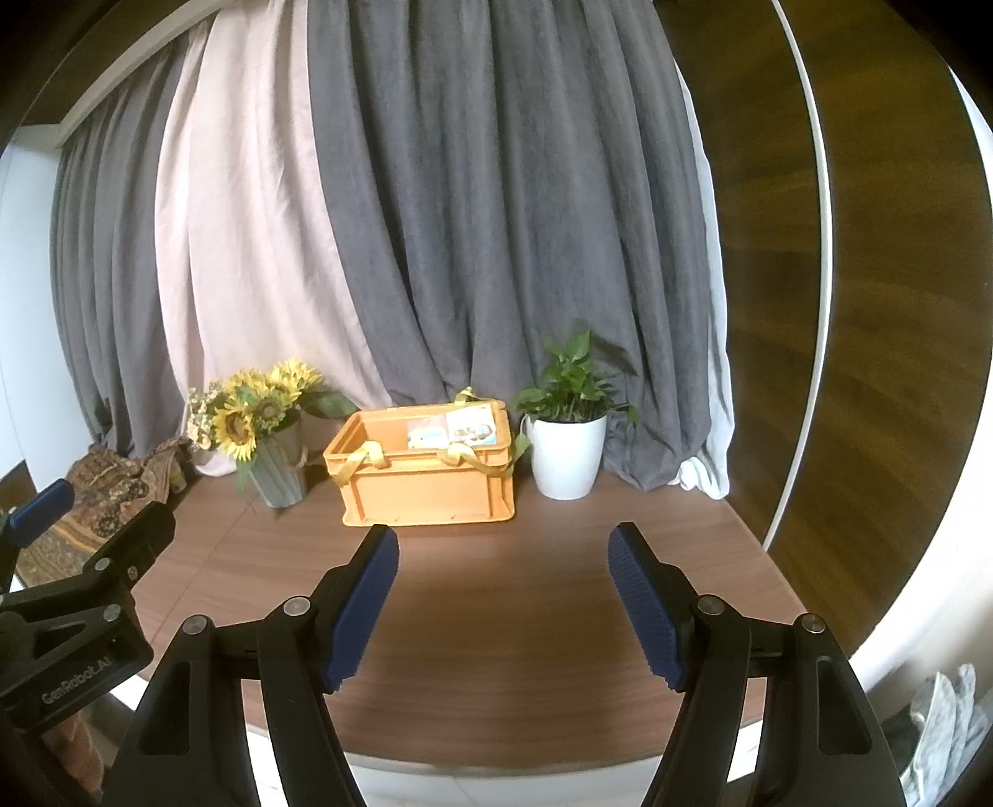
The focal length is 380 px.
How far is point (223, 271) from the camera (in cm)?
57.2
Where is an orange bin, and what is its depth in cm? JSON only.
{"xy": [391, 483], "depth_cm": 57.1}
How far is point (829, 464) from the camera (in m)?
0.34
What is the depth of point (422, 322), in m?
0.68
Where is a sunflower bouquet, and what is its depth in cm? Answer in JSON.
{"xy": [246, 407], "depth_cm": 50.0}
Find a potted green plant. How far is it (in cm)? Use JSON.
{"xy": [563, 424], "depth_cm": 57.5}
